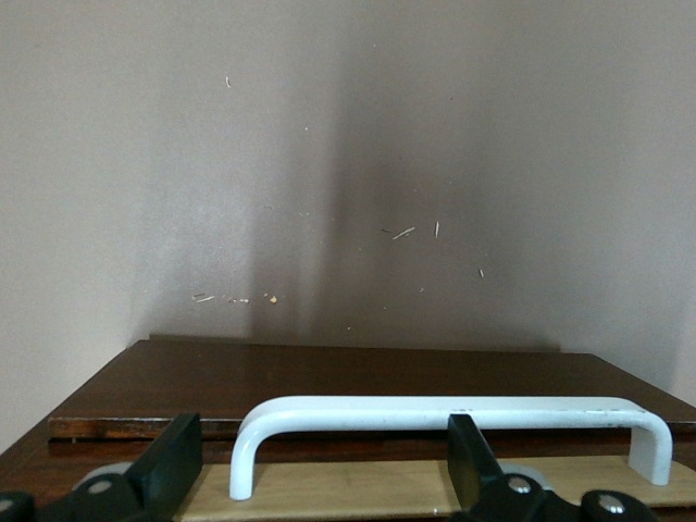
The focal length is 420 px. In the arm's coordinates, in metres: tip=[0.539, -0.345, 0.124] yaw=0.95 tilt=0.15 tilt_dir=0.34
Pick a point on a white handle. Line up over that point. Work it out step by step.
White handle: pixel (424, 412)
Spot straight below the gripper: (313, 323)
Gap right in the image ≈ 0.034 m
Gap up in the image ≈ 0.014 m, ignoring height (the point only appears below the landing spot because of the viewpoint)
Image right, in the arm's axes = (cos(yaw), sin(yaw)) = (cos(0.95), sin(0.95)) = (0.582, 0.813)
Image up, in the arm's axes = (-sin(yaw), cos(yaw)) = (-0.813, 0.582)
Move = gap right × image right + gap up × image up = 0.034 × (0.582, 0.813) + 0.014 × (-0.813, 0.582) = (0.008, 0.036) m
Goal = tip + move = (0.539, -0.345) + (0.008, 0.036) = (0.547, -0.309) m
Distance to move = √(0.008² + 0.036²) = 0.037 m
Lined up to begin with (within 0.02 m)? 0.037 ≥ 0.02, so no
